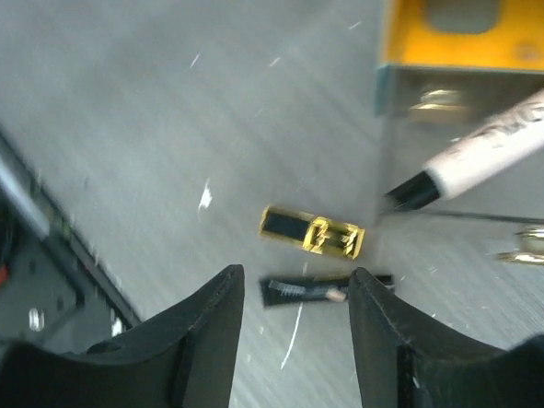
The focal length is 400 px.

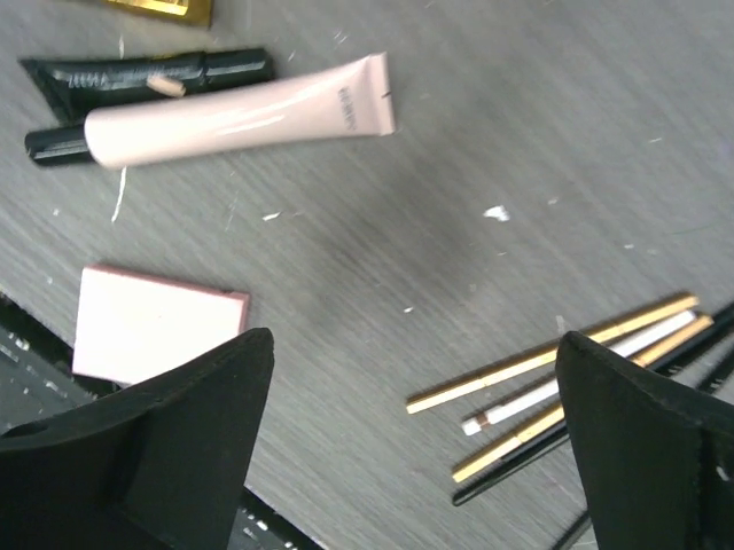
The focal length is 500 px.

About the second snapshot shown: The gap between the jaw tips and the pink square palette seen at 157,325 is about 143 mm.
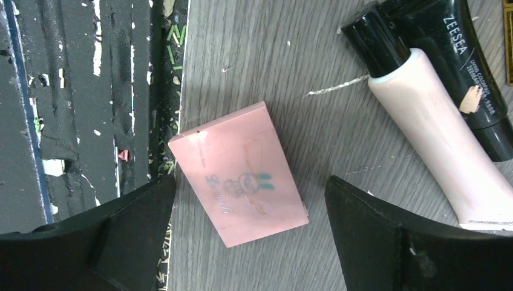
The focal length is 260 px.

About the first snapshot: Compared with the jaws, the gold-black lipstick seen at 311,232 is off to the right.
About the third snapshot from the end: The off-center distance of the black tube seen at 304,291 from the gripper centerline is 5 mm to the right.
